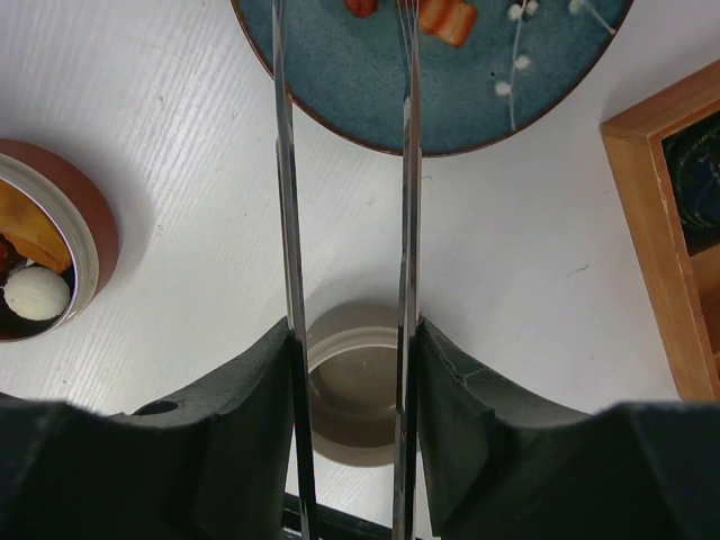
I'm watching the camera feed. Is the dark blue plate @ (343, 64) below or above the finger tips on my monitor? above
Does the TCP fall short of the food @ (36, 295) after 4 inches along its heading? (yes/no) no
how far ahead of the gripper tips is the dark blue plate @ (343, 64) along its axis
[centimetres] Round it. 16
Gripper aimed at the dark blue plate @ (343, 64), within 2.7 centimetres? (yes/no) yes
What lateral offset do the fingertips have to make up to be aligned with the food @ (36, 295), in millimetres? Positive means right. -183
